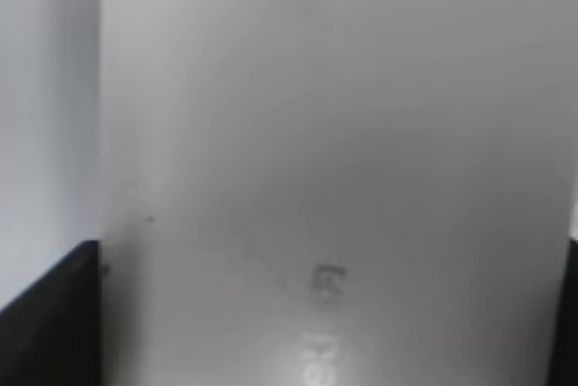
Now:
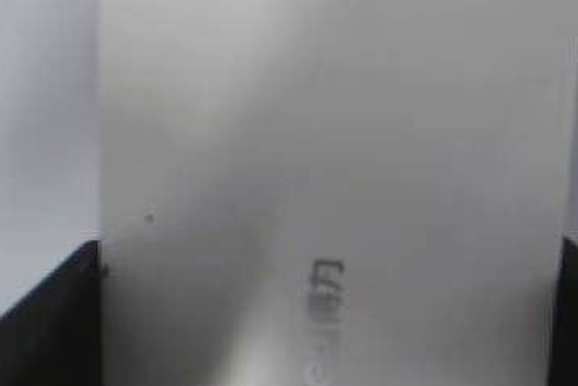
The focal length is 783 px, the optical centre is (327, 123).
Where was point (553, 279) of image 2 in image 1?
on the gripper
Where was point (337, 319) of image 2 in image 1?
moved
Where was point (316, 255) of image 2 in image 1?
moved
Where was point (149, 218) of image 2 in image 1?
moved
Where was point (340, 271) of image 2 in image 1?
moved
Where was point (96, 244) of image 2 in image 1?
on the gripper
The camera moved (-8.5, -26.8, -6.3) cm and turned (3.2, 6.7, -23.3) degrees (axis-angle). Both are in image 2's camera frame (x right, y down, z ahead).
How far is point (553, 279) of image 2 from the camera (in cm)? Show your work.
Match in image 1: it moves with the camera, so can't triangulate
Depth by eye ~ 10.3 cm
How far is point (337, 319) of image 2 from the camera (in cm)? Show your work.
Match in image 1: it moved, so can't triangulate
Depth by eye ~ 10.2 cm
